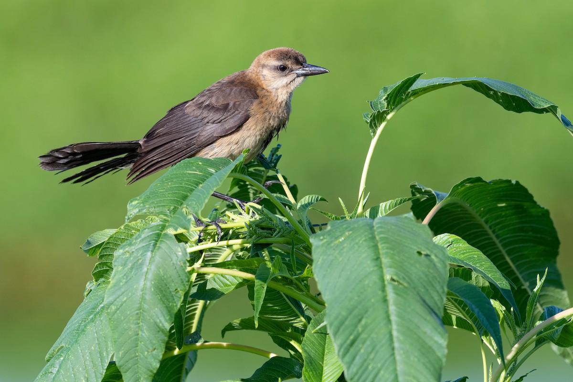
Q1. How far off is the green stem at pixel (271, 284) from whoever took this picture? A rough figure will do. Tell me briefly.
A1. About 67 cm.

